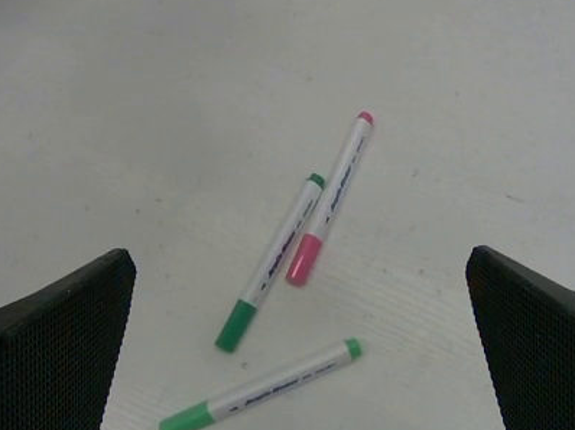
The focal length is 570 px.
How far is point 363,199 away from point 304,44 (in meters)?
0.13

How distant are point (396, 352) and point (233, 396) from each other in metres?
0.10

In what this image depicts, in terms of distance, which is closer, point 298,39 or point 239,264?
point 239,264

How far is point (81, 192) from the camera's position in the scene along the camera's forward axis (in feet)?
1.28

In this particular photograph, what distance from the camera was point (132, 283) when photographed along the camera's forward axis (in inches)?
6.06

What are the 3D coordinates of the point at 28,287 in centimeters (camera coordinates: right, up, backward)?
(-16.7, -4.7, -37.3)

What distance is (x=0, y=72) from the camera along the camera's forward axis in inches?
17.11

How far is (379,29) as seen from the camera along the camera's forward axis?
40.4cm

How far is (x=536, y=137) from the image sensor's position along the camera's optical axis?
0.36m

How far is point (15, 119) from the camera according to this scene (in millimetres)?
418

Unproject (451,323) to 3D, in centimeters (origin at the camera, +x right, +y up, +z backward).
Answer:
(9.6, -6.3, -33.2)

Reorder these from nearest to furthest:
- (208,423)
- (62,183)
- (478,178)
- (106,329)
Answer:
(106,329)
(208,423)
(478,178)
(62,183)

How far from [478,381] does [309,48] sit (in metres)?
0.25

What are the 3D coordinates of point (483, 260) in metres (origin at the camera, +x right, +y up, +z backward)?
(0.048, -0.011, -0.138)

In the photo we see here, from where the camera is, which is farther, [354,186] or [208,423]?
[354,186]

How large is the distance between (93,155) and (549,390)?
0.36 m

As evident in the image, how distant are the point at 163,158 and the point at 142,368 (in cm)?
13.8

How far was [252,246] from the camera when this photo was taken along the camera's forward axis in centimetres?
36.3

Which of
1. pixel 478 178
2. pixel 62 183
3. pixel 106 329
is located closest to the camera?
pixel 106 329

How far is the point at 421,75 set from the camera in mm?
388

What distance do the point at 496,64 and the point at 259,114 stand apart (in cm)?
16.8

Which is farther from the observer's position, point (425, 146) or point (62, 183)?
point (62, 183)

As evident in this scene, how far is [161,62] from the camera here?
1.373ft
